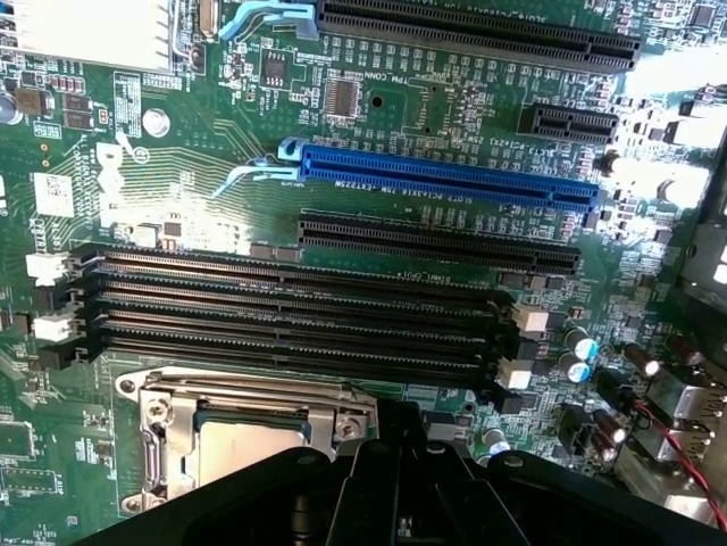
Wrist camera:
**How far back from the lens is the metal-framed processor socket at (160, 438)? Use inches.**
Estimated at 6.6 inches.

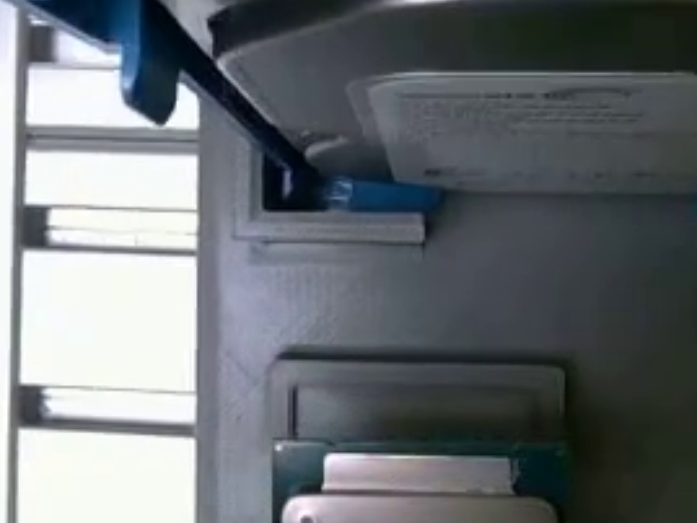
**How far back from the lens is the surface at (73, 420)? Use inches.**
Estimated at 8.8 inches.

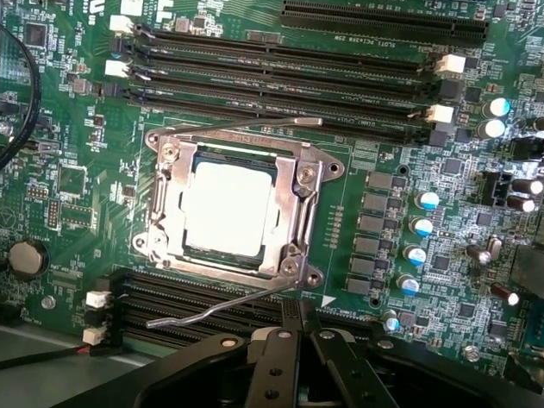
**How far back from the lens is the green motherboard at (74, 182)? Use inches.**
Estimated at 7.3 inches.

